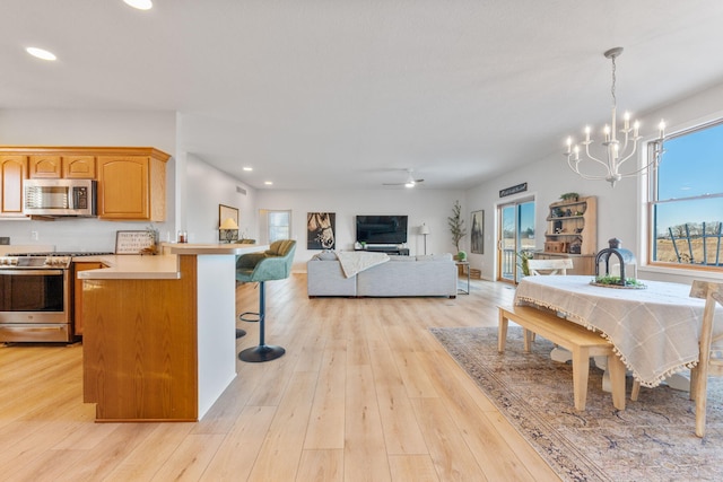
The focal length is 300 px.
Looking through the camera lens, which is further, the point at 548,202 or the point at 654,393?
the point at 548,202

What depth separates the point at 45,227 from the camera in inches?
134

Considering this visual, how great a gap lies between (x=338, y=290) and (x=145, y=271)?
365 centimetres

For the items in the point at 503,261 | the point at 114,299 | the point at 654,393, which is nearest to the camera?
the point at 114,299

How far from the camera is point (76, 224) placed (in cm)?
343

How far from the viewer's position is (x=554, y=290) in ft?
7.30

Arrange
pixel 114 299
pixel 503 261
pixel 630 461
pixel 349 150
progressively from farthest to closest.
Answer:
pixel 503 261 → pixel 349 150 → pixel 114 299 → pixel 630 461

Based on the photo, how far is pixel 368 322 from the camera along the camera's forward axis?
3805 mm

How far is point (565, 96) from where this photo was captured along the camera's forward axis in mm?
3113

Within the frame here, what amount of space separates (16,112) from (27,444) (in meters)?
3.83

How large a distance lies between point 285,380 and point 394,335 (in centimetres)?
139

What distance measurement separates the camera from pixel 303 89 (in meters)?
3.00

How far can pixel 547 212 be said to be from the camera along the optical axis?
17.8 ft

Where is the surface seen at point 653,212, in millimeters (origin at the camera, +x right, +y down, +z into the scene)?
(3497, -338, 3605)

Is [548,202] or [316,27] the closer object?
[316,27]

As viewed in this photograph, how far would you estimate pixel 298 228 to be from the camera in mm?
9023

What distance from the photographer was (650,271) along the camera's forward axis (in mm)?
3574

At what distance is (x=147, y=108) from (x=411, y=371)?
394cm

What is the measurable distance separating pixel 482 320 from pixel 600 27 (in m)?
3.10

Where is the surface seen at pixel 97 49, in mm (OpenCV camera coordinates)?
(-2055, -1496, 2346)

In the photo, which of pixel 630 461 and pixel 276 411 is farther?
pixel 276 411

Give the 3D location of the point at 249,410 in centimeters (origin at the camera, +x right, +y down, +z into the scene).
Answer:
(-70, 105, 187)

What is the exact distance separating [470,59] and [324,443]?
115 inches
